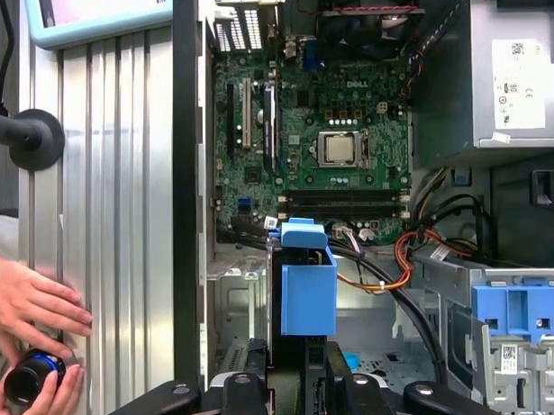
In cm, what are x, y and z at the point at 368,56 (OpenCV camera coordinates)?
(10.2, -16.8, 39.6)

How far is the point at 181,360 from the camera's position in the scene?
292 mm

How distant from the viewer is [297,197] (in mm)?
444

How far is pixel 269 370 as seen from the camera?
13.6 centimetres

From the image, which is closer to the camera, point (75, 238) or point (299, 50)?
point (299, 50)

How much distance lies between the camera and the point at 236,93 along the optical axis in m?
0.452

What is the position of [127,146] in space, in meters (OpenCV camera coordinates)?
(-0.200, -0.082, 0.475)

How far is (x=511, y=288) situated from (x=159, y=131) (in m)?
0.428

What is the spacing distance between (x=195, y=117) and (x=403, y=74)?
0.288m

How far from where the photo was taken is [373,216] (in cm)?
44.2

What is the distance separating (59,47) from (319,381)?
1.737ft

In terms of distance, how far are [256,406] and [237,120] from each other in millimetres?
397

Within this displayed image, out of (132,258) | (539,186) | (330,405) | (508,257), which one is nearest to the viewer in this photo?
(330,405)

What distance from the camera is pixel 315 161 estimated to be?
449 mm

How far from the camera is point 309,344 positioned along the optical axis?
0.437 feet

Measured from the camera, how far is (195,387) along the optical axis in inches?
4.12

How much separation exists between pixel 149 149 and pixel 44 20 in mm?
209

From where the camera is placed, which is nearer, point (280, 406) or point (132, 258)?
point (280, 406)

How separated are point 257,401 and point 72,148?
488 mm

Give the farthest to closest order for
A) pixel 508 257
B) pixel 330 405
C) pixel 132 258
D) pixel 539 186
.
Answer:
pixel 132 258
pixel 508 257
pixel 539 186
pixel 330 405

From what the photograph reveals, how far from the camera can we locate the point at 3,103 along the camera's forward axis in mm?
418

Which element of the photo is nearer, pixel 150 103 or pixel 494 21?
pixel 494 21

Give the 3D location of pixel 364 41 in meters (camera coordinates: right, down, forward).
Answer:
(0.089, -0.169, 0.364)
